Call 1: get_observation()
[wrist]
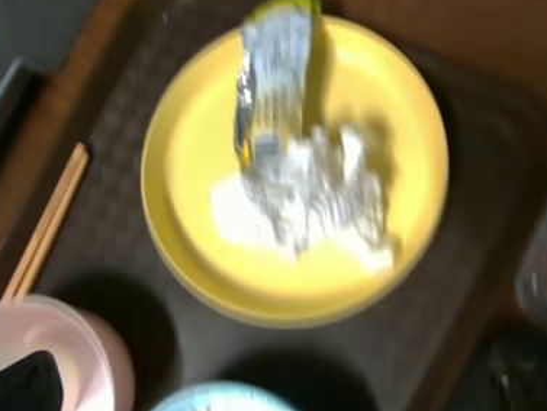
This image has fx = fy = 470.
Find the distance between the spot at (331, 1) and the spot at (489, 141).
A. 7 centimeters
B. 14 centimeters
B.
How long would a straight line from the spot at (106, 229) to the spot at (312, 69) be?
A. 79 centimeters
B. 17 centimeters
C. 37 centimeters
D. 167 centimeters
B.
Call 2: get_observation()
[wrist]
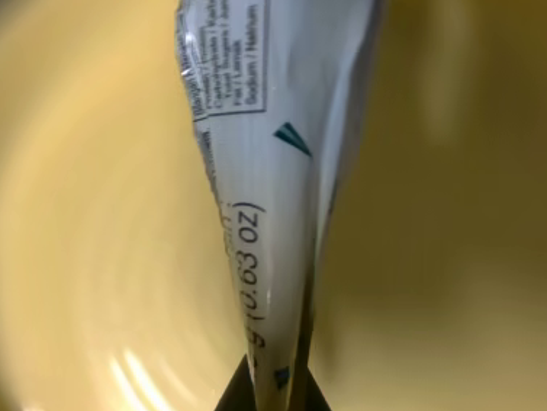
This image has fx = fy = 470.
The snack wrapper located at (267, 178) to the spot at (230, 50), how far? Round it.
2 centimeters
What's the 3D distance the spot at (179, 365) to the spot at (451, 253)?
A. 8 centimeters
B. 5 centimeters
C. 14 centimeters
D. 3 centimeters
A.
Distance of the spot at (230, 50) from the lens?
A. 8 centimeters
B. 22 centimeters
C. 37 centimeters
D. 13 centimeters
A.
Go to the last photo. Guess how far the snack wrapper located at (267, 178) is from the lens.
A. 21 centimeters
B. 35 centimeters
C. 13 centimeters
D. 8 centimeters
D.
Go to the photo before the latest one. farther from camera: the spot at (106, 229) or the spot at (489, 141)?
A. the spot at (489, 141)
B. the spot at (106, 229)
B.
